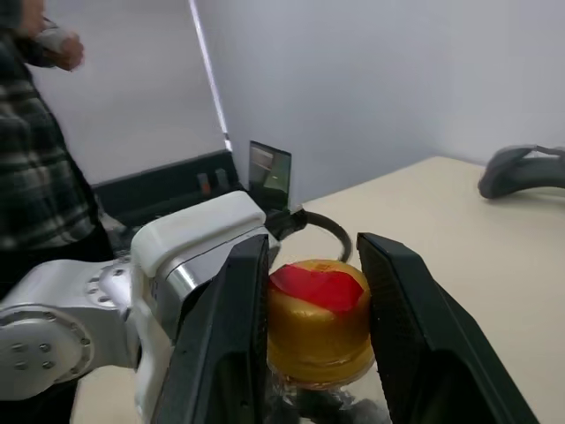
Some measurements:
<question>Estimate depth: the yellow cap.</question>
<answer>Depth: 8.3 centimeters.</answer>
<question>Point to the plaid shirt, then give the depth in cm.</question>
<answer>(40, 177), 67.9 centimeters</answer>
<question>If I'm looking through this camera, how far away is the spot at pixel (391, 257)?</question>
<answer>The camera is 7.6 centimeters from the spot at pixel (391, 257).</answer>
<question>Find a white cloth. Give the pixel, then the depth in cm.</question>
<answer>The camera can't see the white cloth from here.</answer>
